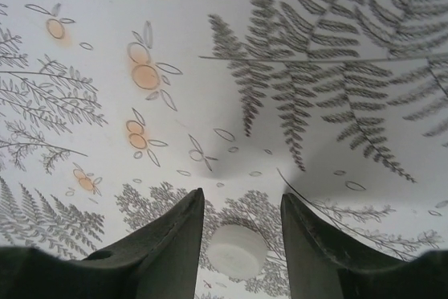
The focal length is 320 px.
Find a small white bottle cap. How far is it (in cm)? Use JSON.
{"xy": [238, 251], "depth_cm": 16.6}
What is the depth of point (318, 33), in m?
0.102
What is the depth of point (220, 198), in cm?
16.3
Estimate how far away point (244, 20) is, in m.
0.107
